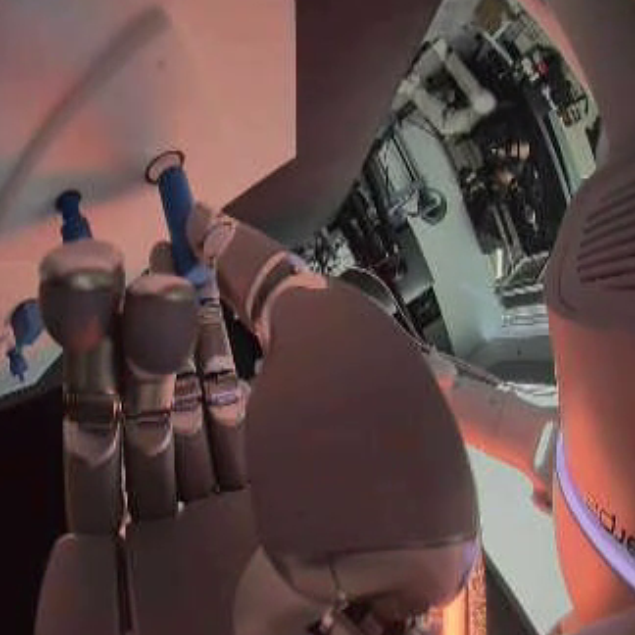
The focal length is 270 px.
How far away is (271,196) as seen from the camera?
0.275 metres

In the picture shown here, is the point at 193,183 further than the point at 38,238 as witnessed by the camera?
Yes

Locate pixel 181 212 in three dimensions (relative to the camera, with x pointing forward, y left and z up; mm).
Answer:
(107, 61, 40)

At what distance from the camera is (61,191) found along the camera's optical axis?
0.071 meters

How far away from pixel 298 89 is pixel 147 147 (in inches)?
3.74

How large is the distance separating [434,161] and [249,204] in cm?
291.3

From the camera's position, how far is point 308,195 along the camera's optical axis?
0.355 m

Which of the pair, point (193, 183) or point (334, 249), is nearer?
point (193, 183)

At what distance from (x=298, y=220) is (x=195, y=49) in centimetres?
37.6

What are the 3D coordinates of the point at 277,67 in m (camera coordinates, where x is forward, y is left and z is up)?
(0.114, 0.016, 0.105)

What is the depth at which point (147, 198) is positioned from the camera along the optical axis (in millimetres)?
128

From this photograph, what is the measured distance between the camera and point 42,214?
0.070m

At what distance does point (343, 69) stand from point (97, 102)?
0.148m

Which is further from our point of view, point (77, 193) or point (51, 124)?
point (77, 193)

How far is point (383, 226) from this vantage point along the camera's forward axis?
633 millimetres

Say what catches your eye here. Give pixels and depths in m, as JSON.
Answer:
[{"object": "blue peg", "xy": [173, 212], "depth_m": 0.106}]

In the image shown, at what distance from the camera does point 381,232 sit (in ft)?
2.055

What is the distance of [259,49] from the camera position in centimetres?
9.7
